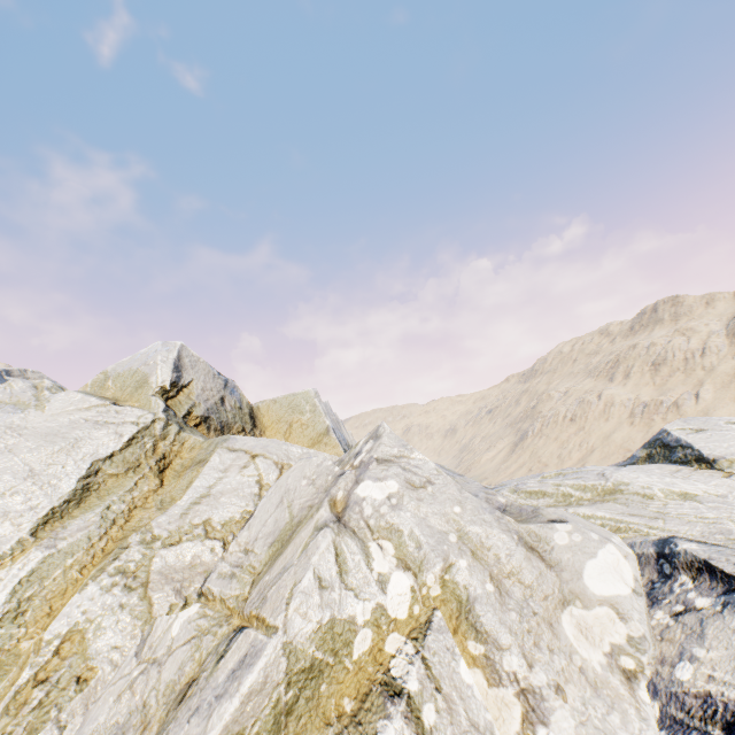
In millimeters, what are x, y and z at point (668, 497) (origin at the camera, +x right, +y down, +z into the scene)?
(8895, 3846, 10844)

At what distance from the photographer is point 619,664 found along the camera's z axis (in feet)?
12.8

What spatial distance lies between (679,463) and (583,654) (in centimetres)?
1297

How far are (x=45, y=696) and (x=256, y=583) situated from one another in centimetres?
439

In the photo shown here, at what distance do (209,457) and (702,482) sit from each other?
14.8 metres

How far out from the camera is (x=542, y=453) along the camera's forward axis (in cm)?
6644

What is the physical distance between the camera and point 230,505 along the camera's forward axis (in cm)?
945

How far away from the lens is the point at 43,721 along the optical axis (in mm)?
6160

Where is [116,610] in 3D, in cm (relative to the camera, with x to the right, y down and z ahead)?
(-513, 496, 751)

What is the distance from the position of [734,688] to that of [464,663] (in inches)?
103

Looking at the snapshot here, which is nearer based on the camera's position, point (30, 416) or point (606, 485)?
point (30, 416)

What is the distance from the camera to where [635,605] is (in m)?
4.26

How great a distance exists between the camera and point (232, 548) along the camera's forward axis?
7.16 metres

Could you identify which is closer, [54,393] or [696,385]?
[54,393]

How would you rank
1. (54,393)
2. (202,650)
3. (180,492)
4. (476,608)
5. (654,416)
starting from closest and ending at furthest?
(476,608)
(202,650)
(180,492)
(54,393)
(654,416)

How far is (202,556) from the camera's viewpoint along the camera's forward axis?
853 cm

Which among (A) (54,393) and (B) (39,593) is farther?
(A) (54,393)

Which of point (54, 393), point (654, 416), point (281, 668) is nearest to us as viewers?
point (281, 668)

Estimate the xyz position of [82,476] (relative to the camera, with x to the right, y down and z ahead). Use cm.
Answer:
(-732, 278, 942)

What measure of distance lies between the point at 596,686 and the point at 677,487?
33.5ft

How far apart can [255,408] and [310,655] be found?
13571 mm

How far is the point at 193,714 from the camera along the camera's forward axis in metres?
4.23

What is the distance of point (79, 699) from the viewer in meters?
6.44
